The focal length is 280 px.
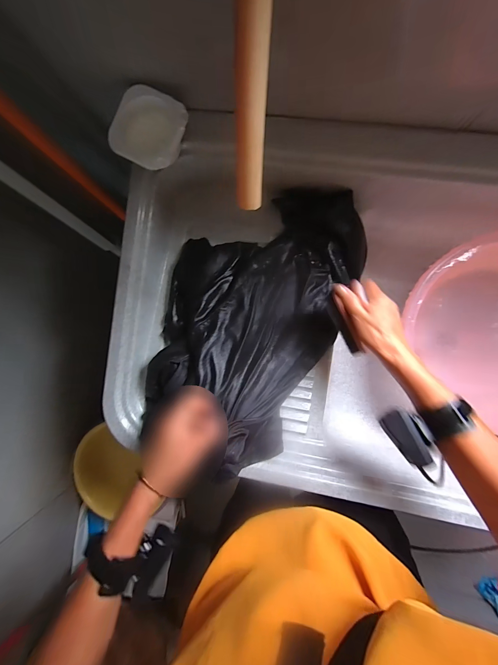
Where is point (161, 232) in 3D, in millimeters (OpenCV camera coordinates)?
(-154, -177, 492)

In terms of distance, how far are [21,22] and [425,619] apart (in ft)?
2.355

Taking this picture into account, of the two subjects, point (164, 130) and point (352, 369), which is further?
point (352, 369)

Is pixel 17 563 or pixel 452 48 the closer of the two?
pixel 452 48

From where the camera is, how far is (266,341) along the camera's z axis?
48.7 cm

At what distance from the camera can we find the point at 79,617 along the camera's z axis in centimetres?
27.0

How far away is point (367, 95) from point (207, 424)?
51.5 cm

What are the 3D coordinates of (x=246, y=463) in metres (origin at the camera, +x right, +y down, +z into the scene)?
(-0.004, 0.206, 0.441)

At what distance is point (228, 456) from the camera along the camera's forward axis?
41.0 centimetres

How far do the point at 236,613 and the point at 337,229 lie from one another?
51.1 cm

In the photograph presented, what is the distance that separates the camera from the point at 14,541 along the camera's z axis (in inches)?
26.72

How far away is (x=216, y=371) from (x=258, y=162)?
0.983ft

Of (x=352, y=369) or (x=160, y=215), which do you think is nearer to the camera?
(x=160, y=215)

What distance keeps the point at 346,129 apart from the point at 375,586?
1.916 ft

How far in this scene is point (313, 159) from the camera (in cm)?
44.8

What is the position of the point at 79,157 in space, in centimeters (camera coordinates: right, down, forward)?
(-31.4, -32.5, 51.9)

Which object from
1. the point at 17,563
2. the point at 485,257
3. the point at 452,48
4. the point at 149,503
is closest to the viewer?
the point at 149,503

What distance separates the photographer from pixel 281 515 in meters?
0.380

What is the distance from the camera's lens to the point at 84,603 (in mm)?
275

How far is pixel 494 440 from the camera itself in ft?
0.963

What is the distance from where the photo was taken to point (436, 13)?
1.831ft

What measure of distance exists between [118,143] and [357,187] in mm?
375

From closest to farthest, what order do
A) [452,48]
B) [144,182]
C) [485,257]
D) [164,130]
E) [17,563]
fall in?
[164,130], [144,182], [485,257], [452,48], [17,563]
